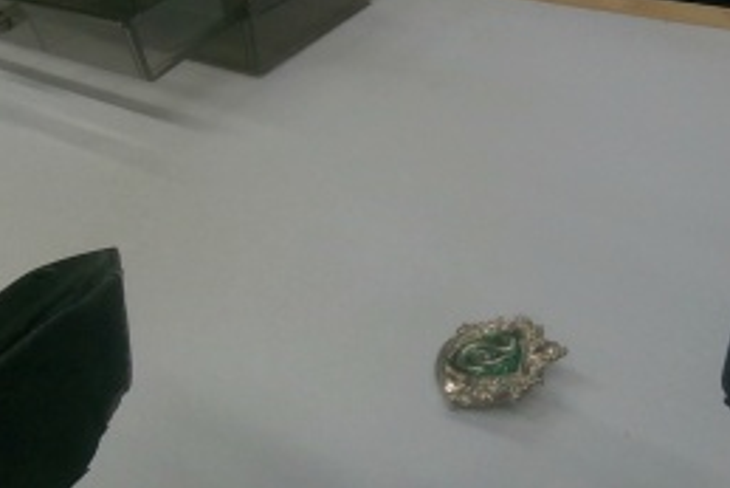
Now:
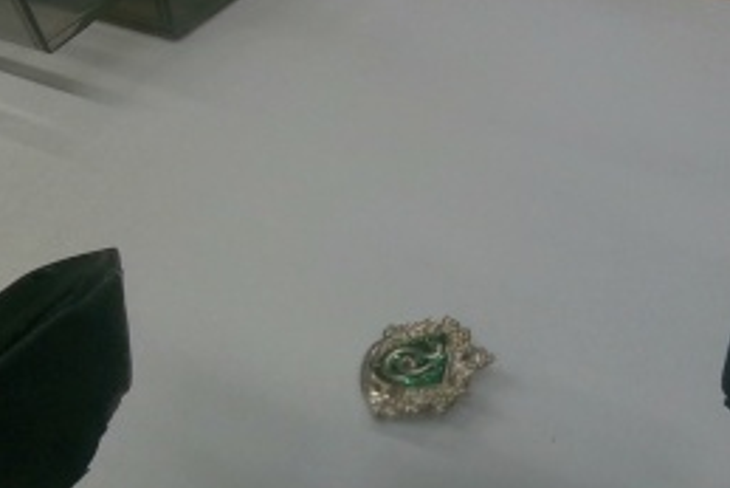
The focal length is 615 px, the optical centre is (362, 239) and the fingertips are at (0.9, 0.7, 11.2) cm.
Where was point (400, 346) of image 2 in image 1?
[474, 341]
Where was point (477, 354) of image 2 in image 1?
[551, 346]
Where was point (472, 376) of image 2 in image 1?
[545, 367]
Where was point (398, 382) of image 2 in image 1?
[473, 372]
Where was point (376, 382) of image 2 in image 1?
[451, 373]
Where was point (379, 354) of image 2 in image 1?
[453, 348]
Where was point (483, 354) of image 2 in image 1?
[556, 347]
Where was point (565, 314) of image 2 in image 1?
[636, 318]
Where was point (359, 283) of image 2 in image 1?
[432, 287]
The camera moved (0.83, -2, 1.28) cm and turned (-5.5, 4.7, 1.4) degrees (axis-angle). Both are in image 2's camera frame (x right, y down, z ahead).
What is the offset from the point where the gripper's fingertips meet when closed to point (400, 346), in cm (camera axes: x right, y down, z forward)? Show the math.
In image 1: (474, 341)
Lens distortion: small
Corrected for the turn = (474, 341) rotated by (5.5, -4.7, -1.4) degrees = (423, 278)
Shift in y = 278 - 346 = -68 px
Pixels from centre = 278 - 239 = 39 px
Depth = (focal length * move down - pixels from centre * move ahead) / shift = (615 * (-2) - 39 * 1.28) / (-68) = (-1230 - 49.92) / (-68) = -1279.92 / (-68) = 18.8 cm
Right of the camera = (x - centre x) * depth / focal length = (400 - 362) * 18.8 / 615 = 1.2 cm
Down from the camera = (y - centre y) * depth / focal length = (346 - 239) * 18.8 / 615 = 3.3 cm
Offset = (right, down, depth) - fingertips = (1.2, 3.3, 18.8) - (0.9, 0.7, 11.2) = (0.3, 2.6, 7.6) cm
Would closing now pinch that exact spot? no
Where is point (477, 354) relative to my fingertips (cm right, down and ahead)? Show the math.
In image 1: (551, 346)
Lens distortion: small
Corrected for the turn = (551, 346) rotated by (5.5, -4.7, -1.4) degrees = (497, 280)
Shift in y = 280 - 354 = -74 px
Pixels from centre = 280 - 239 = 41 px
Depth = (focal length * move down - pixels from centre * move ahead) / shift = (615 * (-2) - 41 * 1.28) / (-74) = (-1230 - 52.48) / (-74) = -1282.48 / (-74) = 17.3 cm
Right of the camera = (x - centre x) * depth / focal length = (477 - 362) * 17.3 / 615 = 3.2 cm
Down from the camera = (y - centre y) * depth / focal length = (354 - 239) * 17.3 / 615 = 3.2 cm
Offset = (right, down, depth) - fingertips = (3.2, 3.2, 17.3) - (0.9, 0.7, 11.2) = (2.3, 2.5, 6.1) cm
Would closing now pinch that exact spot? no
